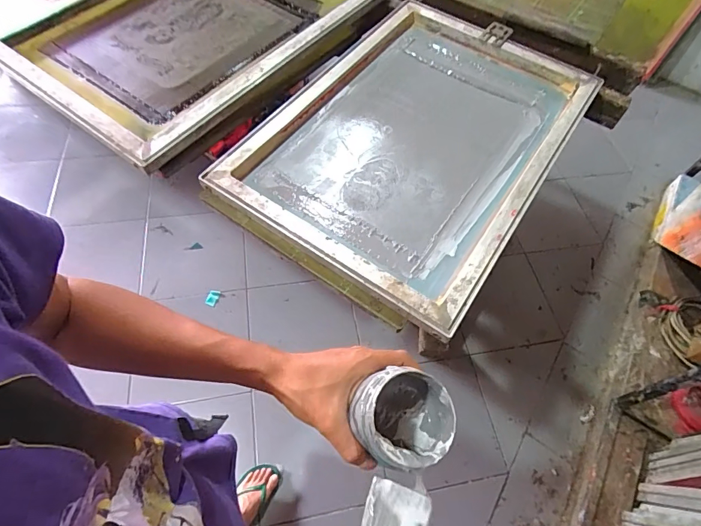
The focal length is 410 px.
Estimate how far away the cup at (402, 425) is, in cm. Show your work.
Endpoints: (348, 418), (456, 418)
Actual size ≈ 9.5 cm
Apparent size = 456 − 348 = 108 px
Depth = focal length × actual size ÷ apparent size = 410 × 9.5 ÷ 108 = 36.1 cm
